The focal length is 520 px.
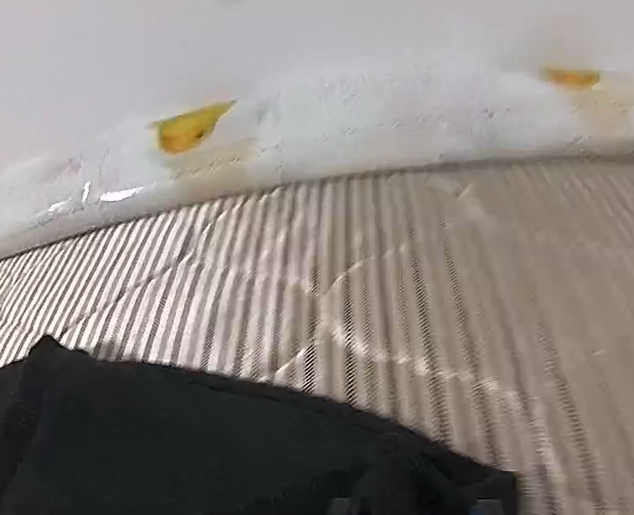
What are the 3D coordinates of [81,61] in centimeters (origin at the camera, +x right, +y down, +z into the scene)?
(-16.6, -14.4, 32.1)

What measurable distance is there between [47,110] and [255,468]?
12.47 inches

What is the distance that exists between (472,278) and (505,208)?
0.06 metres

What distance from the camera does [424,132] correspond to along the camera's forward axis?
0.29 metres

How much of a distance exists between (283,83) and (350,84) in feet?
0.15

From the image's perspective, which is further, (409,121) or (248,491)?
(409,121)

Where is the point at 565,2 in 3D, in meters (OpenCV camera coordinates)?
(0.147, -0.177, 0.284)

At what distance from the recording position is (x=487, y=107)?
11.28 inches

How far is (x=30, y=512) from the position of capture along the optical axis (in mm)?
156

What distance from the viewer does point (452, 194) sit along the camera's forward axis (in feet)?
0.92

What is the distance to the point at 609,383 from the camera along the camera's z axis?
0.17 metres

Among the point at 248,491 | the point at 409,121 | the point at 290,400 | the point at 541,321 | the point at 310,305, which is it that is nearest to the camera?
the point at 248,491

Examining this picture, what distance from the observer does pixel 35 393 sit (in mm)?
191

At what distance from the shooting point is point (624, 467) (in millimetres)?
140

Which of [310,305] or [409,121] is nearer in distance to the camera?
[310,305]

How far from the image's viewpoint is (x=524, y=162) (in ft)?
0.96

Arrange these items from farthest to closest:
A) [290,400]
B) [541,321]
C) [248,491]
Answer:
[541,321], [290,400], [248,491]

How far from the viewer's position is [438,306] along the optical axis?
0.21m

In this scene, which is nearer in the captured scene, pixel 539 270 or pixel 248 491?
pixel 248 491

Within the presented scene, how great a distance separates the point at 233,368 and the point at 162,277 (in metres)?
0.09

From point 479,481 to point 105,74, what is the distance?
0.34m

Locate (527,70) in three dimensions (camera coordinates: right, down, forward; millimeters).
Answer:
(127, -127, 305)

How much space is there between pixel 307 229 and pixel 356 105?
84 millimetres
